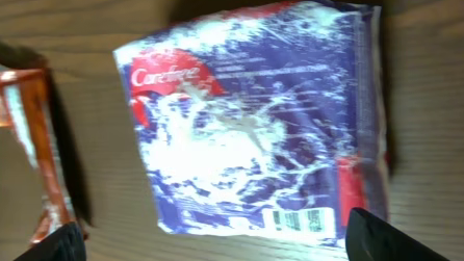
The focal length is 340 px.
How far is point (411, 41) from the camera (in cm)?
16.7
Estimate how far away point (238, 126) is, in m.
0.157
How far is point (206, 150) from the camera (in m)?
0.167
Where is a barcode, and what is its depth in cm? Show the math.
Location: (313, 220)
Edge pixels: (264, 223), (334, 223)
Apparent span = 334 - 264 = 70 px
Real span ~ 3.3 cm
Depth = focal length * real span / apparent span = 340 * 3.3 / 70 = 16.0 cm
